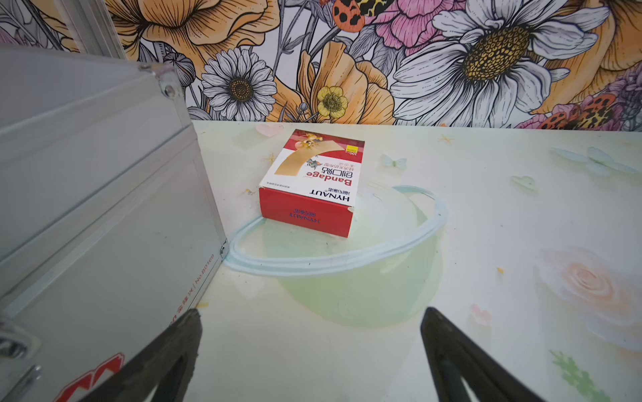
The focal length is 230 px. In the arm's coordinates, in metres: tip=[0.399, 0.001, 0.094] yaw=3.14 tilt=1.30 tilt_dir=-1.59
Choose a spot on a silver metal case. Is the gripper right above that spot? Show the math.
Silver metal case: at (97, 194)
Going straight down, the gripper lands at: (306, 377)
Gap right in the picture: about -0.097 m
Gap up in the picture: about 0.036 m
Picture right, in the arm's axes = (cos(yaw), sin(yaw)) = (cos(3.14), sin(3.14)) = (-1.000, 0.002)
Picture up, in the arm's axes = (-sin(yaw), cos(yaw)) = (-0.002, -1.000)
Move = gap right * picture right + gap up * picture up = -0.097 * (-1.000, 0.002) + 0.036 * (-0.002, -1.000) = (0.097, -0.036) m
Target = tip + move = (0.399, 0.001) + (0.097, -0.036) = (0.496, -0.035) m
Length of the move = sqrt(0.097^2 + (-0.036)^2) = 0.103 m
Lined up (within 0.02 m)? 0.103 >= 0.02, so no
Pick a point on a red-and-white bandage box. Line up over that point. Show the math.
Red-and-white bandage box: at (313, 181)
Going straight down, the gripper lands at: (306, 377)
Gap right in the picture: about 0.002 m
Gap up in the picture: about 0.154 m
Picture right, in the arm's axes = (cos(yaw), sin(yaw)) = (cos(3.14), sin(3.14)) = (-1.000, 0.002)
Picture up, in the arm's axes = (-sin(yaw), cos(yaw)) = (-0.002, -1.000)
Move = gap right * picture right + gap up * picture up = 0.002 * (-1.000, 0.002) + 0.154 * (-0.002, -1.000) = (-0.002, -0.154) m
Target = tip + move = (0.399, 0.001) + (-0.002, -0.154) = (0.397, -0.153) m
Length of the move = sqrt((-0.002)^2 + (-0.154)^2) = 0.154 m
Lined up already (within 0.02 m)? 0.154 >= 0.02, so no
